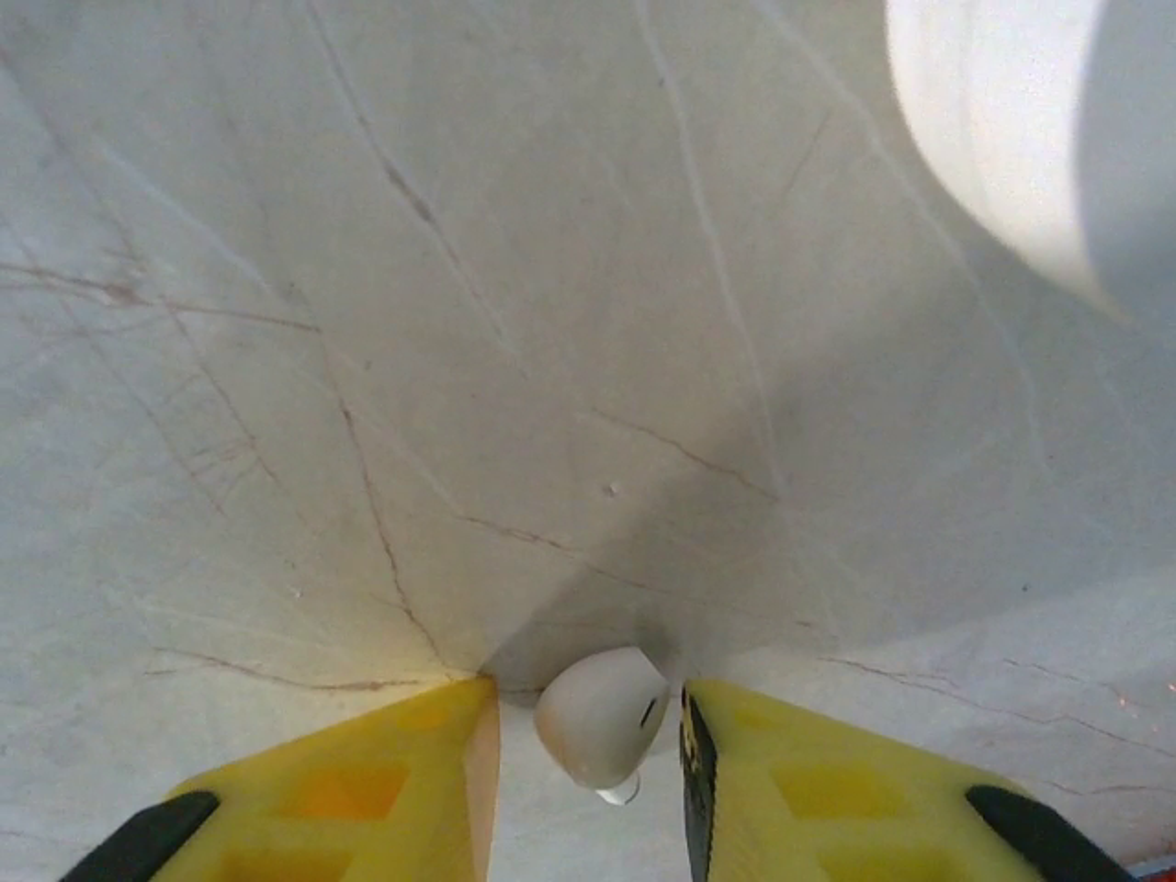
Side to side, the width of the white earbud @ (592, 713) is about 0.6 inches.
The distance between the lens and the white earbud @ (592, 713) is 3.3 inches.
